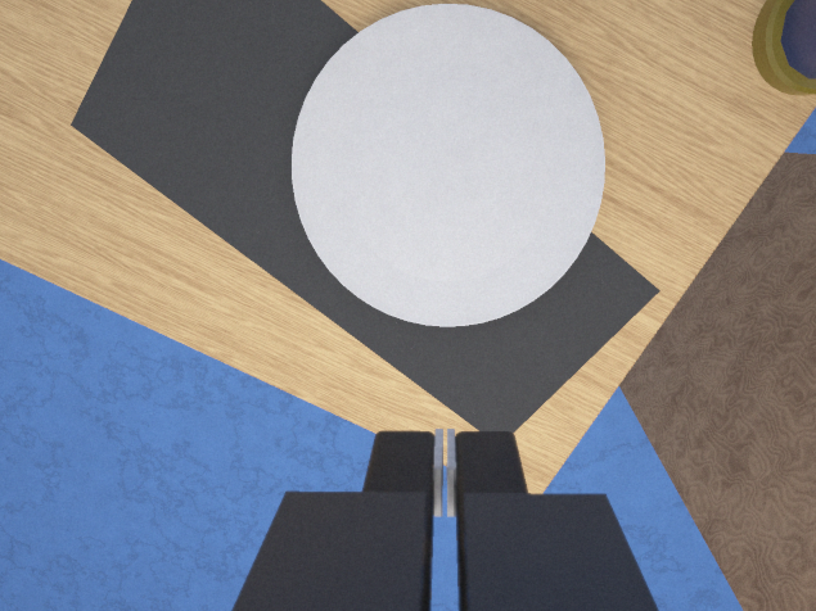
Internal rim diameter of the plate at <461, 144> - 25.5 cm
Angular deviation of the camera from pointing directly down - 20 degrees
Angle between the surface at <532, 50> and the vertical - 68 degrees
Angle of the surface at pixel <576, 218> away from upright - 69 degrees
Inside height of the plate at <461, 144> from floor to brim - 1.4 cm
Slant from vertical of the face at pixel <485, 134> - 90 degrees
